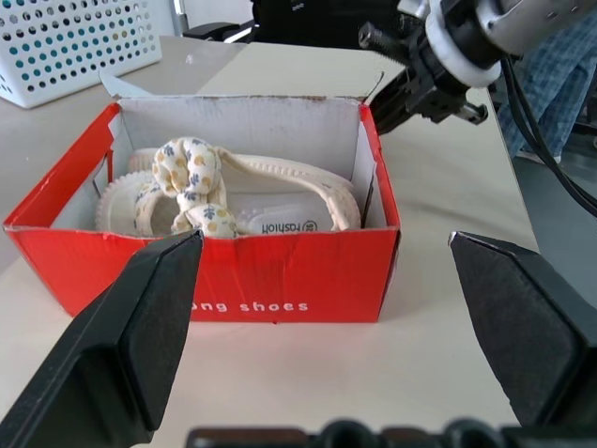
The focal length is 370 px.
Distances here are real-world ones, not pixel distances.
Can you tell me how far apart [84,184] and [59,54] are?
0.30 meters

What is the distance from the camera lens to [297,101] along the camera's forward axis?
262 millimetres

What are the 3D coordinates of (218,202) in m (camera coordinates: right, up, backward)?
(-0.042, 0.011, -0.195)

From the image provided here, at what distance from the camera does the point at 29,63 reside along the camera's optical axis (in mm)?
403

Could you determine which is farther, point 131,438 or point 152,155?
point 152,155

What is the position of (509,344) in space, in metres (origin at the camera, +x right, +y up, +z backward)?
(0.044, -0.025, -0.075)

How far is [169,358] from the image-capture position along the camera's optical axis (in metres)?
0.08

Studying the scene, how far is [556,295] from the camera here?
6.7cm

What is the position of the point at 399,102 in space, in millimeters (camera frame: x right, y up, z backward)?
(73, 88, -269)

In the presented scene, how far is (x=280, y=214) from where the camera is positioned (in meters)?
0.24

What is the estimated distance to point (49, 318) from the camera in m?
0.20

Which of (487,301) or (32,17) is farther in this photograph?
(32,17)

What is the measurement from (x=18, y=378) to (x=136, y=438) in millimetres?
158

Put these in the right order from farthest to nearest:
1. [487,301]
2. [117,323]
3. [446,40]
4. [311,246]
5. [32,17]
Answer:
[32,17] > [446,40] > [311,246] > [487,301] > [117,323]

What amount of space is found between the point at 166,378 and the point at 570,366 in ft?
0.24

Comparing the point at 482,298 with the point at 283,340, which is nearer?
the point at 482,298

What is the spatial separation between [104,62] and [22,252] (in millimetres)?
376

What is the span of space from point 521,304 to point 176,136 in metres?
0.26

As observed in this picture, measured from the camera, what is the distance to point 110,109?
0.837ft

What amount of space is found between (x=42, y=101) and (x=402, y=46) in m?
0.41

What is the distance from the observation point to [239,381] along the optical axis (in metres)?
0.18

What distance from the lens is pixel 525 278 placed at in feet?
0.24

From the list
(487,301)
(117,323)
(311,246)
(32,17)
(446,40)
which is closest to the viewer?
(117,323)
